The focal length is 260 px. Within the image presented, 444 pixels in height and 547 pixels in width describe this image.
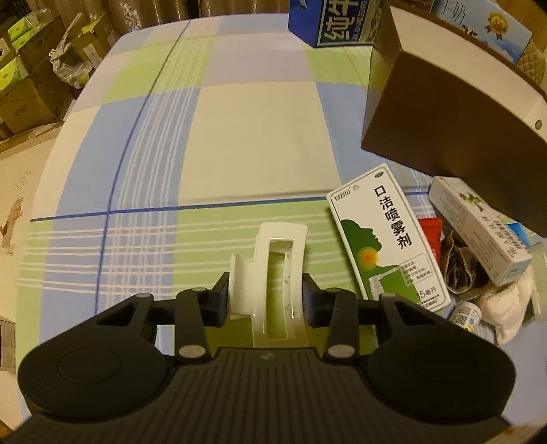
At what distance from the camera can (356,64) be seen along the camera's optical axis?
12.84 inches

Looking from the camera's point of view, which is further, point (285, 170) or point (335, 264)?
point (285, 170)

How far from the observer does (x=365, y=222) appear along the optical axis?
17.3 cm

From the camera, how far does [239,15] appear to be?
0.409 metres

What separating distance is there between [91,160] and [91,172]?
18mm

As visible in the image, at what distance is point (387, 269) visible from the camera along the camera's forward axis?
0.504 feet

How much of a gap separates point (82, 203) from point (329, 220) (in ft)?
0.792

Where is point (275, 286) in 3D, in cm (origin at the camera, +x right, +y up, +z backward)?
(0.5, -4.8, -17.0)

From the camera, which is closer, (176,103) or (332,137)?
(332,137)

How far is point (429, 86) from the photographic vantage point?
0.152 meters

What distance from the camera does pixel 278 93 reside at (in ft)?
0.920

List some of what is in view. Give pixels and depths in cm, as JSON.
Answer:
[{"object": "white medicine box", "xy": [479, 225], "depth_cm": 15.0}]

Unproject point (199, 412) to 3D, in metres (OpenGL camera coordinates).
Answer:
(-0.014, -0.040, -0.039)

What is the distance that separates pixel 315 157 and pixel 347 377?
212 mm

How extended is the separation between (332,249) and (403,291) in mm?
70

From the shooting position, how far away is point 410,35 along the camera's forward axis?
6.29 inches

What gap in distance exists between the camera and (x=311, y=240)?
202 millimetres

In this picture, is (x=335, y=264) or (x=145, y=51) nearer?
(x=335, y=264)
